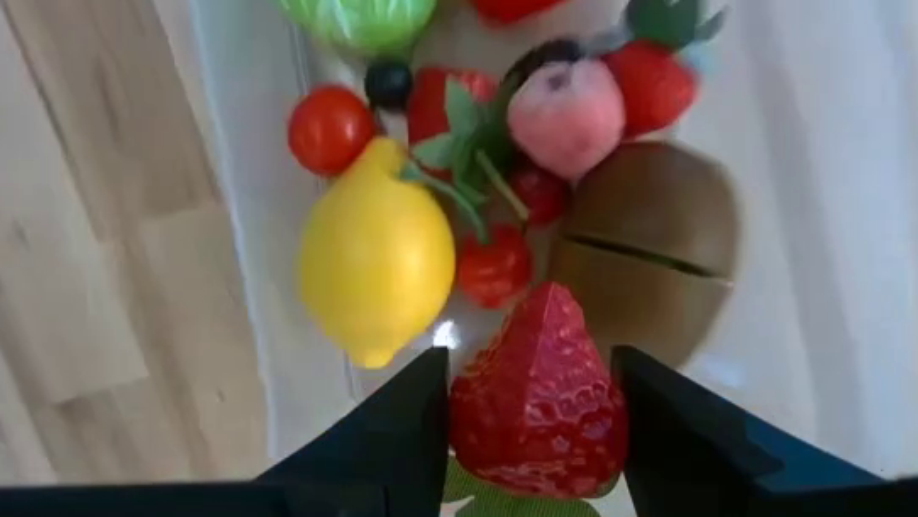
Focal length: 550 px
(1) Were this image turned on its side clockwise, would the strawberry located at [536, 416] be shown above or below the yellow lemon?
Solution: below
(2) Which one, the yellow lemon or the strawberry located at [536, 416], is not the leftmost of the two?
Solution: the strawberry
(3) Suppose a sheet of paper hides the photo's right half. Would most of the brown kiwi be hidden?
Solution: yes
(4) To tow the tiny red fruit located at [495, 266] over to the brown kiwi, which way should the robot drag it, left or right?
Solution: right
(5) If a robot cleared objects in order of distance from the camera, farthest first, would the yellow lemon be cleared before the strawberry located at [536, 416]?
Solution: yes
